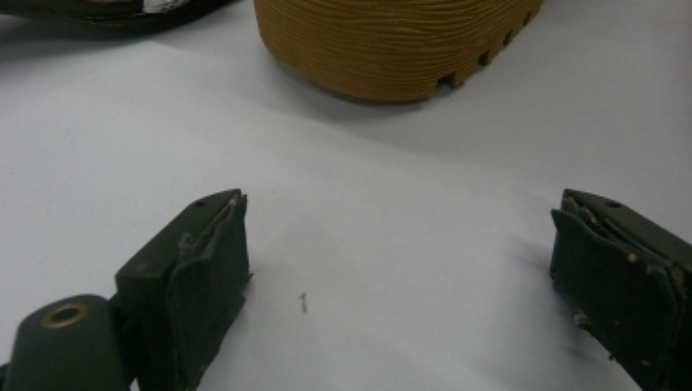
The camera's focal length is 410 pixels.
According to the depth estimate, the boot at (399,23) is 11.1 cm from the camera.
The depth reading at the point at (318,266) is 10.7 cm.
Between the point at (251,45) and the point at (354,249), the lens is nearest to the point at (354,249).
